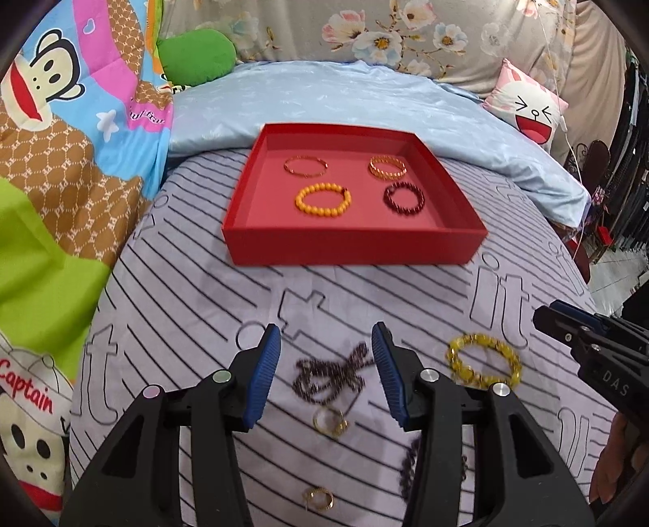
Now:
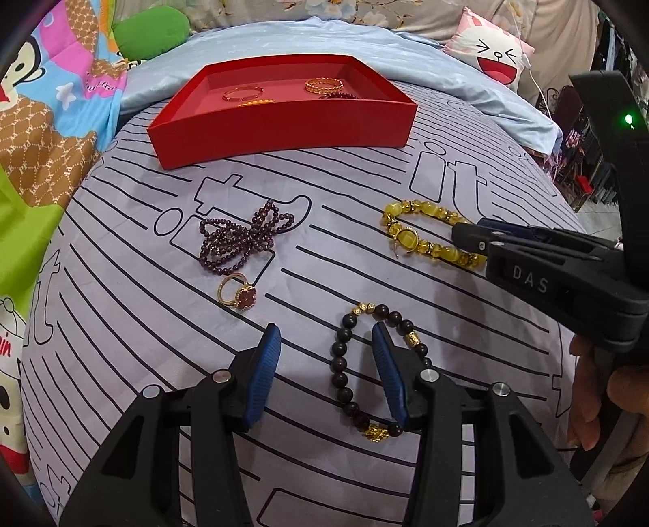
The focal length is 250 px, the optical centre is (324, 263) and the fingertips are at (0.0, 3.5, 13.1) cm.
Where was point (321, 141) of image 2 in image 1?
[396, 260]
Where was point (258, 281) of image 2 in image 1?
[349, 412]
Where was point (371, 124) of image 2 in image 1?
[443, 247]
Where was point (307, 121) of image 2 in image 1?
[390, 246]
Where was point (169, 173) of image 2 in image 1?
[241, 271]
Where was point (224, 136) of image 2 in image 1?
[307, 249]
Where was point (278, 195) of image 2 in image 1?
[361, 324]
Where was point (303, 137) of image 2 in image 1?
[380, 255]
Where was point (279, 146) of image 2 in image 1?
[357, 261]
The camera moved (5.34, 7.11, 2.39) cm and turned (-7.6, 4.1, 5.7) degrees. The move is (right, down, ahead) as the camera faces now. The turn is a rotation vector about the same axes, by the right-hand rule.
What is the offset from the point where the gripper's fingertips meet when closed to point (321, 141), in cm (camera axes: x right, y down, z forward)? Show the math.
In image 1: (396, 260)
Lens distortion: too large to triangulate
Estimated depth ~ 20.6 cm
Right of the camera ~ -0.3 cm
Down from the camera ~ -11.0 cm
Offset = (right, down, depth) - fingertips = (-0.3, -11.0, 20.6) - (0.0, 3.5, 13.1) = (-0.3, -14.5, 7.5) cm
Would the fingertips close on that exact spot? no
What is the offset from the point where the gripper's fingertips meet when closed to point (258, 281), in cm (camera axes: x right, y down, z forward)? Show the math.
In image 1: (349, 412)
Lens distortion: too large to triangulate
Estimated depth ~ 14.2 cm
Right of the camera ~ -3.9 cm
Down from the camera ~ 1.0 cm
Offset = (right, down, depth) - fingertips = (-3.9, 1.0, 14.2) - (0.0, 3.5, 13.1) = (-3.9, -2.5, 1.1) cm
Would the fingertips close on that exact spot? no
